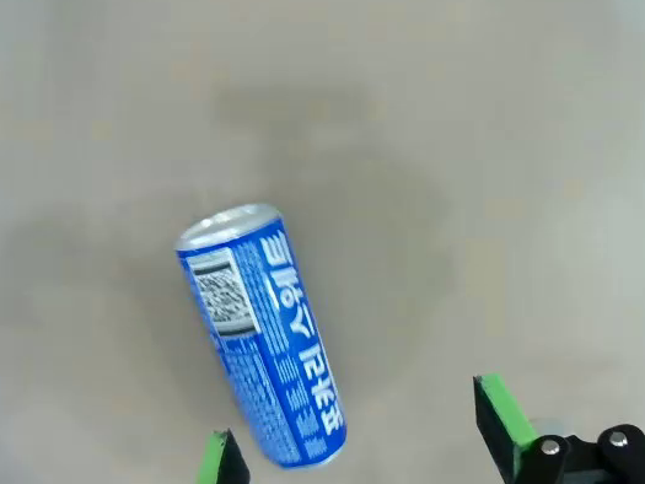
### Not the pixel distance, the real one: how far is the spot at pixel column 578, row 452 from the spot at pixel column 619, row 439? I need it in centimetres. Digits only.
1.1

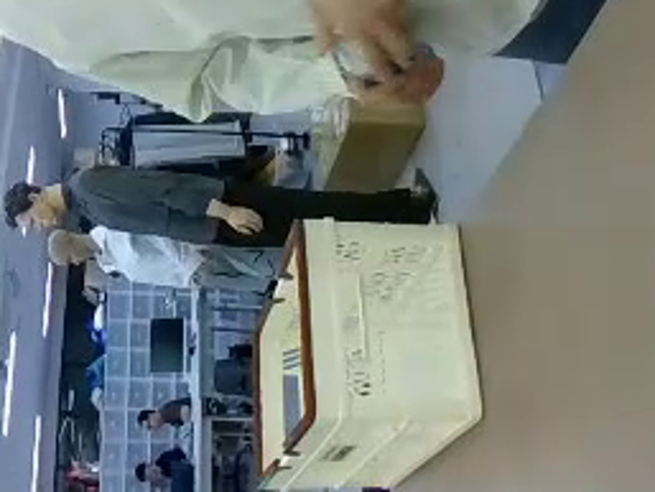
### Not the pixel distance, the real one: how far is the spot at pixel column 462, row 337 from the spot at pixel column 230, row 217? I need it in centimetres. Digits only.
256.9

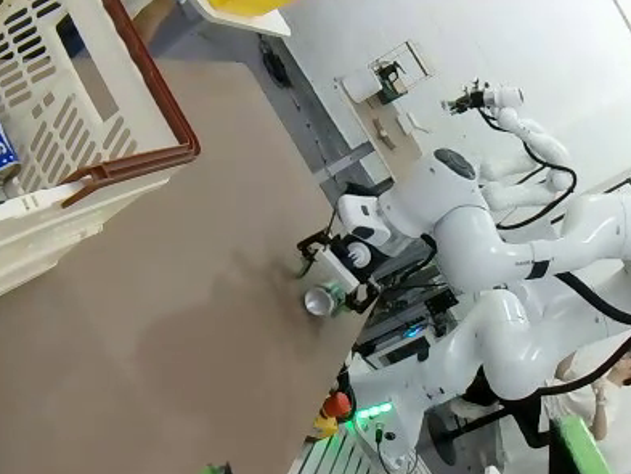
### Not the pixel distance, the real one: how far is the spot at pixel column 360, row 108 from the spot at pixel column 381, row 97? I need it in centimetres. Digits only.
25.4

